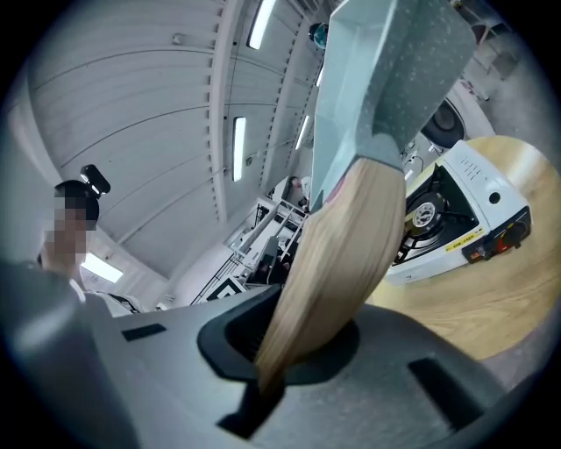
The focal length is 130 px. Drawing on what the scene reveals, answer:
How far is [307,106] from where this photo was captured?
377.1cm

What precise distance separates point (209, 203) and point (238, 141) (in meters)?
1.492

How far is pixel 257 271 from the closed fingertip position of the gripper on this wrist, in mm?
150

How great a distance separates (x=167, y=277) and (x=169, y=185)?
2.218 metres

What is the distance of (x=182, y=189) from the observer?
185.6 cm

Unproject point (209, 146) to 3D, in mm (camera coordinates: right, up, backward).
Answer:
(-1209, 1226, -1868)

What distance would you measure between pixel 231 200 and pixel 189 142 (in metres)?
2.045

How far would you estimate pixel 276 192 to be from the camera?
213.63 inches

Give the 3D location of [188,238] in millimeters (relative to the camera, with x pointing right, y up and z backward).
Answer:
(-2073, -419, -2578)

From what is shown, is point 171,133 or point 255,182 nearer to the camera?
point 171,133

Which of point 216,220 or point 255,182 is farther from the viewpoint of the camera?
point 255,182

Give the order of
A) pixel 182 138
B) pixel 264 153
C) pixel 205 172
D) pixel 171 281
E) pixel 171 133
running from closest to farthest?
pixel 171 133, pixel 182 138, pixel 205 172, pixel 171 281, pixel 264 153

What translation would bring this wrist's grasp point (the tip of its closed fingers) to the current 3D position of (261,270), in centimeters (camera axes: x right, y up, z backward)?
(-3.2, -4.6, -14.1)

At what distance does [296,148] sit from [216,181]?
347.5 cm

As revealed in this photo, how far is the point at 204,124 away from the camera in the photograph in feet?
5.070

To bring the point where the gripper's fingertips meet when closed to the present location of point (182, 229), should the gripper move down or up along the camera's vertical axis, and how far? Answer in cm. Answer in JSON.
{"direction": "down", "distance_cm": 12.8}

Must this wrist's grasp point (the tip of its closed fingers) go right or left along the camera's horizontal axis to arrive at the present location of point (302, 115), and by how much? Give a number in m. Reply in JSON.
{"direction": "right", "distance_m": 0.794}

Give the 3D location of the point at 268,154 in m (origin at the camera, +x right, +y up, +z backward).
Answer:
(-0.399, 2.040, -3.834)

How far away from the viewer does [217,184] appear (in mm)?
2441

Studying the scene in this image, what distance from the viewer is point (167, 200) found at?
1675 mm

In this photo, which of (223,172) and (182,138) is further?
(223,172)

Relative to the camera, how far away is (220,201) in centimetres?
279.3

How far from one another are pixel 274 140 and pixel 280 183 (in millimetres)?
2084

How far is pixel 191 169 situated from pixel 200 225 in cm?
139.8

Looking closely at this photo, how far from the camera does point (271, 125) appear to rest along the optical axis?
3.095 metres

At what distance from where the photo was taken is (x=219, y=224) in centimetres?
345.8

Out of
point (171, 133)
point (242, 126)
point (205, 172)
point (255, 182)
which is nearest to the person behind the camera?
point (171, 133)
